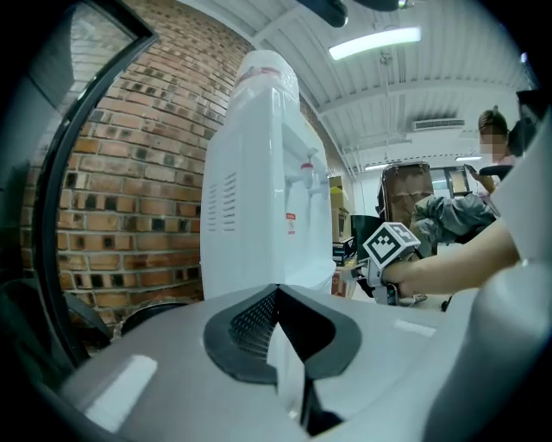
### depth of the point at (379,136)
271.0 cm

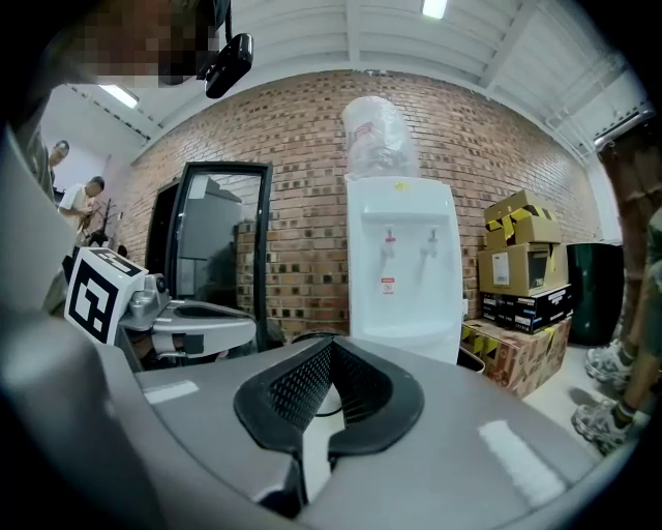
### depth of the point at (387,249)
38.6 cm

